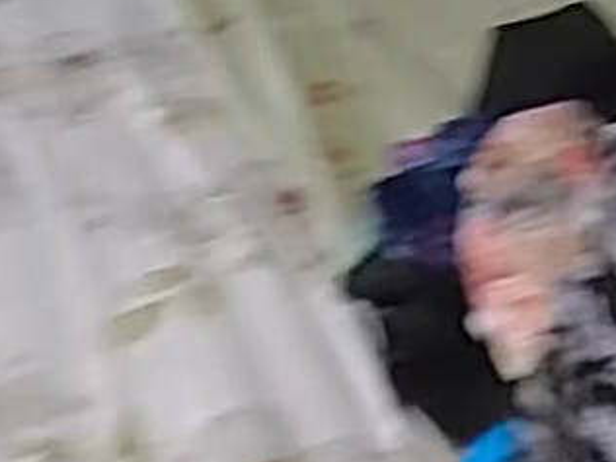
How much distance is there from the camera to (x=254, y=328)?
92.5 centimetres

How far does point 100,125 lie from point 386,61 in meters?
0.256

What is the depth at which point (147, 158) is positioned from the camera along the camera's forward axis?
1.108m

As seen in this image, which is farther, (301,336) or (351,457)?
(301,336)

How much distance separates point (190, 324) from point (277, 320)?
5.9cm

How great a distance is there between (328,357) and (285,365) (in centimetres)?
2.8

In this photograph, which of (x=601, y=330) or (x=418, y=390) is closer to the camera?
(x=601, y=330)

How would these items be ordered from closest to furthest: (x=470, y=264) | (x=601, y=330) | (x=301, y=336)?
(x=601, y=330) < (x=470, y=264) < (x=301, y=336)

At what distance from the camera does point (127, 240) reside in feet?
3.328

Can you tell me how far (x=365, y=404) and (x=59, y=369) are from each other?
205mm

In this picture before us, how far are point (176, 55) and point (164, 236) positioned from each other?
1.030 ft

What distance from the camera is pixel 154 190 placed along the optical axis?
1.069m

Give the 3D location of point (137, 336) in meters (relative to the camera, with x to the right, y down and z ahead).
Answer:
(-0.113, 0.070, 0.926)

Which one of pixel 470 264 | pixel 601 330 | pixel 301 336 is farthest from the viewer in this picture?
pixel 301 336

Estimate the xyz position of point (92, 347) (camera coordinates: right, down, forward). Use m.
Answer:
(-0.142, 0.077, 0.923)

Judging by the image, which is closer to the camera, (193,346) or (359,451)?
(359,451)

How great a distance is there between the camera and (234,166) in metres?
1.089

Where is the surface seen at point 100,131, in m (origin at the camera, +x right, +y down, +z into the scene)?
(-0.174, -0.084, 1.153)

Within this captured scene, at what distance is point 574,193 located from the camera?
0.806m

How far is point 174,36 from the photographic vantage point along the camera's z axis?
1321mm

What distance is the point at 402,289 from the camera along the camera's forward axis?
2.761 feet

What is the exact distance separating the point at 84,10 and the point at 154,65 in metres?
0.140

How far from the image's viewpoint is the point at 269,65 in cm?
122.9
